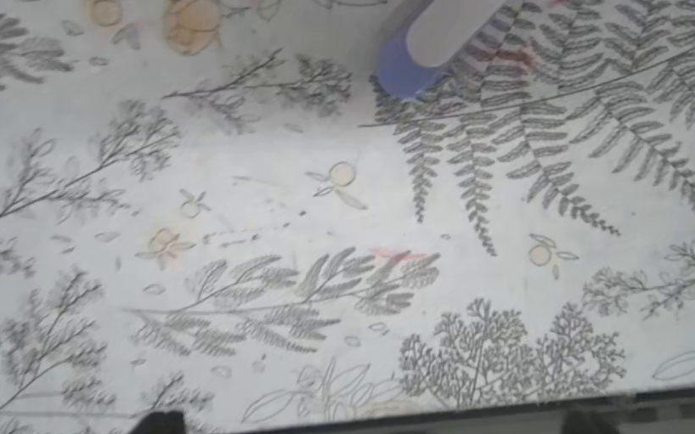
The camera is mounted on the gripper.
Query: So how far is the spot at pixel x=133, y=386 from the spot at pixel x=244, y=380 (inches)?
Result: 1.5 in.
Query: How far off is the spot at pixel x=311, y=185 from whoever took this picture (inches)?
Result: 7.6 in.
Query: How much farther into the scene does the spot at pixel x=133, y=386 lie than the spot at pixel x=668, y=72 (inches)?
Result: 1.7 in.
Query: Measure how far the spot at pixel x=668, y=72 and the spot at pixel x=511, y=116 are from each other. (in inches)
Result: 2.1 in.
Query: Camera-to-spot at pixel x=500, y=182 range (inches)?
Result: 7.5 in.
Query: Tell me the distance between the camera and the spot at pixel x=244, y=380. (in inches)
Result: 8.6 in.
Query: From where this photo was taken, how far away is the spot at pixel x=511, y=116 (inches)?
Result: 7.2 in.
Query: What distance separates the spot at pixel x=387, y=294 from the camera (inches)?
Result: 8.1 in.
